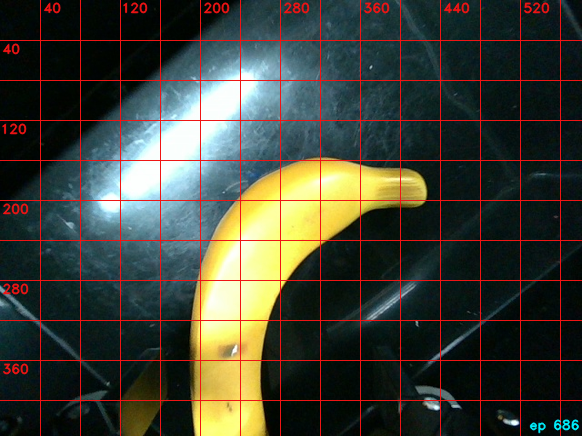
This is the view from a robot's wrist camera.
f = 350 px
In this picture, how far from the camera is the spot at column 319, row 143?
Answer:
Close to 6.7 in.
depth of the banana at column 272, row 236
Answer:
About 5.6 in from the camera.
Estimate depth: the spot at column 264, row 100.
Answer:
Looks like 6.5 in.
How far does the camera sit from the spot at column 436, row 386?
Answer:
Roughly 7.2 in.
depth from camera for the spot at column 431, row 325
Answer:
Depth: 7.6 in.
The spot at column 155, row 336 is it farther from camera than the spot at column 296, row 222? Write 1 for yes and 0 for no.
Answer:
1
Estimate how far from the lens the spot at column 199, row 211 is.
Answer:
About 6.8 in.
